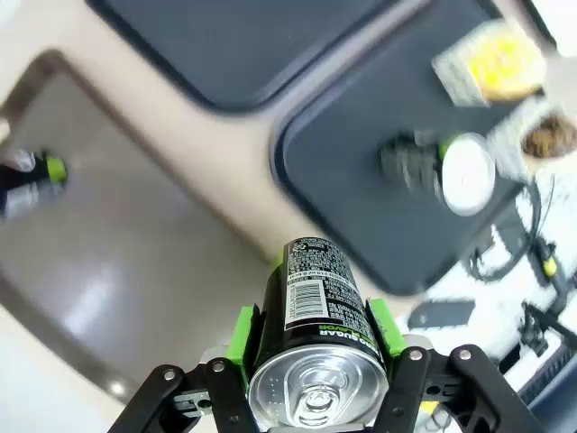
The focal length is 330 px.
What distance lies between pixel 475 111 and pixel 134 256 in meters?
0.400

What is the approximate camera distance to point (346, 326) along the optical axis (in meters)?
0.104

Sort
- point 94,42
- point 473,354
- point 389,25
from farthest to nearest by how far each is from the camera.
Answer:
point 389,25
point 94,42
point 473,354

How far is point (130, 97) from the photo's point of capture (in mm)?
264

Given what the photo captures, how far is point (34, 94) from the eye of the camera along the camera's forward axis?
23.9cm

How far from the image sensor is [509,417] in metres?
0.062

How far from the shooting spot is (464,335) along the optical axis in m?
0.609

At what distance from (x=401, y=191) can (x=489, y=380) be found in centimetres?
26.9

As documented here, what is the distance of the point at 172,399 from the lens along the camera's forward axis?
0.087 metres

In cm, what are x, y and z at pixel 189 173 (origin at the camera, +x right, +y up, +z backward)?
(-9.2, 4.4, -29.4)

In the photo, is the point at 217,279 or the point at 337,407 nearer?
the point at 337,407

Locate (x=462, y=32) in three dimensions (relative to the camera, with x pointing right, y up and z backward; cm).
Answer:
(19.4, 20.9, -28.4)

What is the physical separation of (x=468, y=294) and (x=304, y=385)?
605 mm

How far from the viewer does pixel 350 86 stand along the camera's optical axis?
0.948 ft

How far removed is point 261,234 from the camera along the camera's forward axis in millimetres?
321

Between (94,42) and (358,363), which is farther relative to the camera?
(94,42)

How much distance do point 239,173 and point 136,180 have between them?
99 mm

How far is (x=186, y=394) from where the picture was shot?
0.089 meters

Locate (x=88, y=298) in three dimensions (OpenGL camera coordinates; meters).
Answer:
(-0.223, -0.086, -0.312)

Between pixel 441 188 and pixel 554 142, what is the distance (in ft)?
0.639

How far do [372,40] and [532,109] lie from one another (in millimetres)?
219

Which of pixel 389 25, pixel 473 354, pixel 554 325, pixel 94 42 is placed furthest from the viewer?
pixel 554 325

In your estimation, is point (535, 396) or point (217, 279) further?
point (535, 396)
